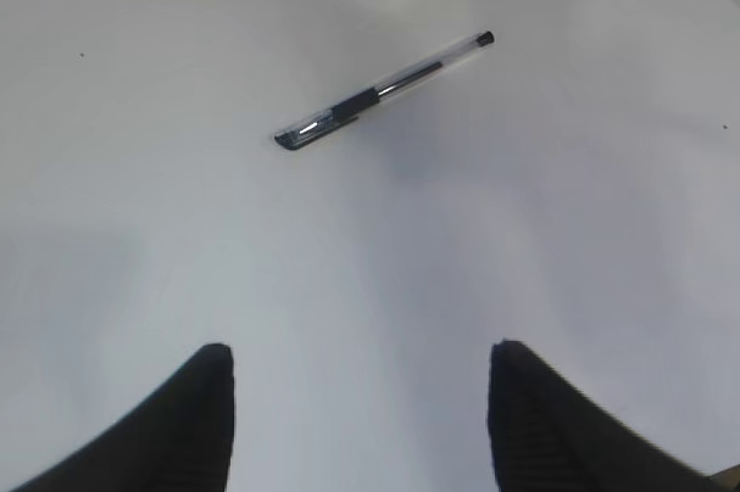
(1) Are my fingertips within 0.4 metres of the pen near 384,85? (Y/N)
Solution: Y
